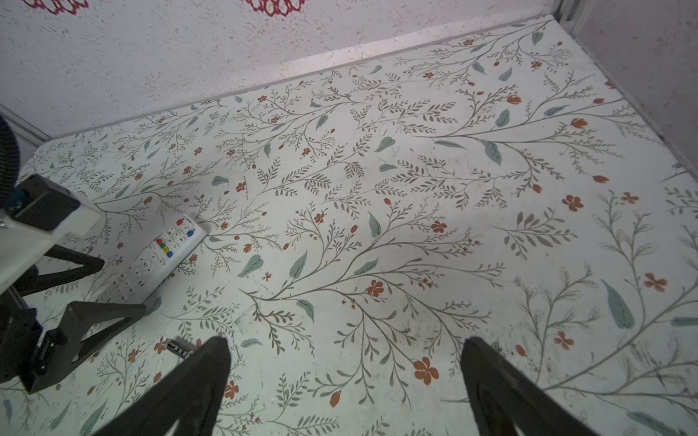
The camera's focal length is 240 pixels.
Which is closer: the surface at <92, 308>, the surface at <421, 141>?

The surface at <92, 308> is nearer.

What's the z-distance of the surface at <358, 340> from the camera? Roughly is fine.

Depth: 225mm.

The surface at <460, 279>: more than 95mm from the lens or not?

yes

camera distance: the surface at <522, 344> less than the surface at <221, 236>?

yes

